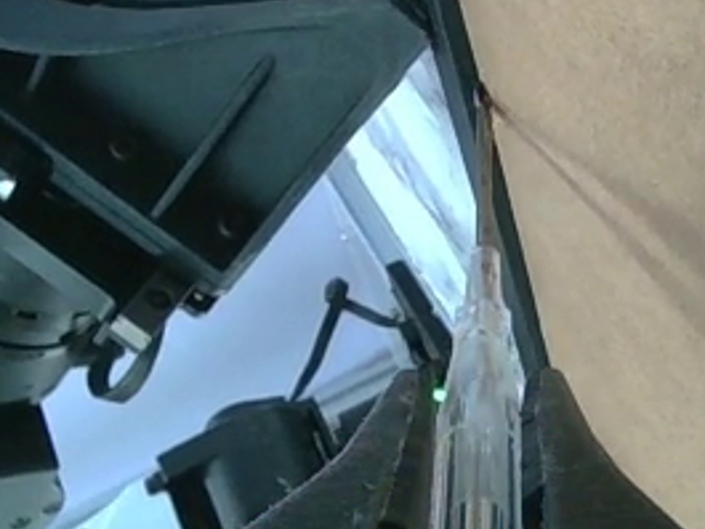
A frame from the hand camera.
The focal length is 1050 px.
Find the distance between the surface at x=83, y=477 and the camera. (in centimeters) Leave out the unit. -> 88.7
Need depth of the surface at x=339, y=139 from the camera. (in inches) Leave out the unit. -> 9.2
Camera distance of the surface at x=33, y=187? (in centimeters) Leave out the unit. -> 25.4
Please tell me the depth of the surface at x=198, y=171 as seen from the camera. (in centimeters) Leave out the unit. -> 25.0
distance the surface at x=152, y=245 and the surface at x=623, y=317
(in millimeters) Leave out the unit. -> 116
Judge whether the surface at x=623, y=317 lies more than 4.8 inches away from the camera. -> Yes.
